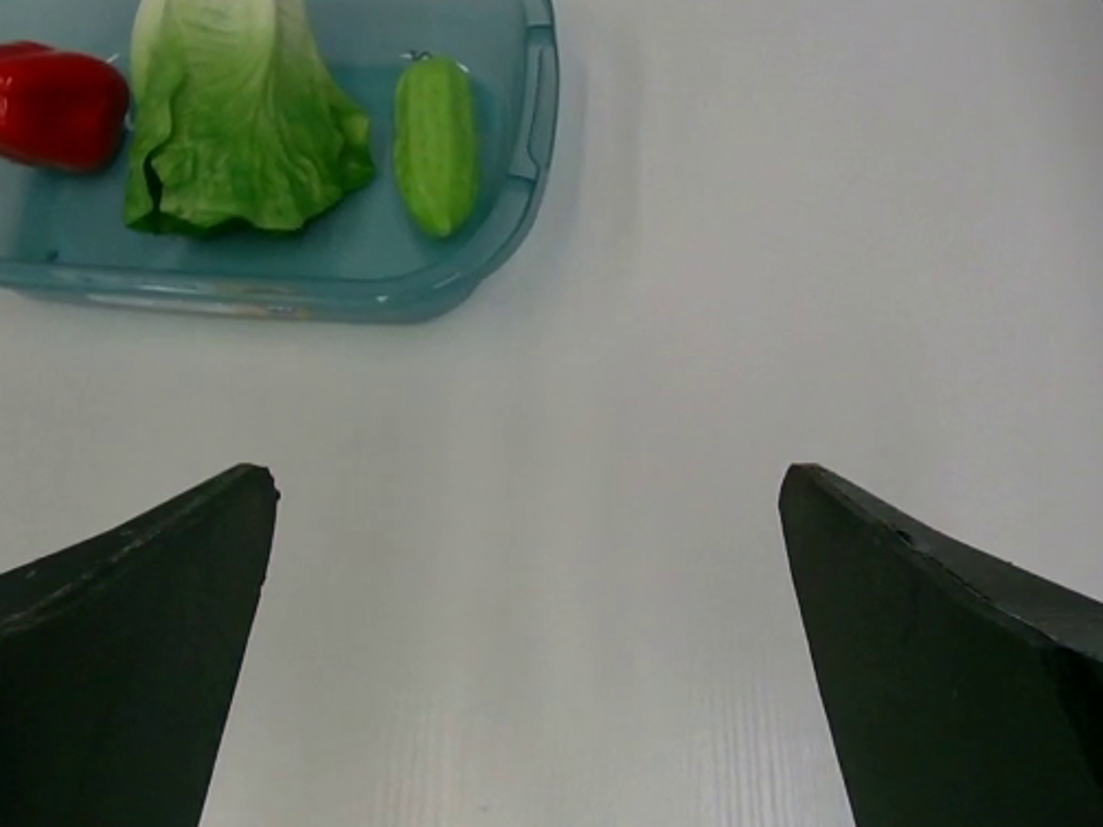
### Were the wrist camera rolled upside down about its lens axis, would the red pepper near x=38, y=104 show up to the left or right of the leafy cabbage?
Right

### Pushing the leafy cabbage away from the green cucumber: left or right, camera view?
Left

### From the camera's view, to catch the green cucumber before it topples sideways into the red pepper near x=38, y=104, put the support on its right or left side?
Left

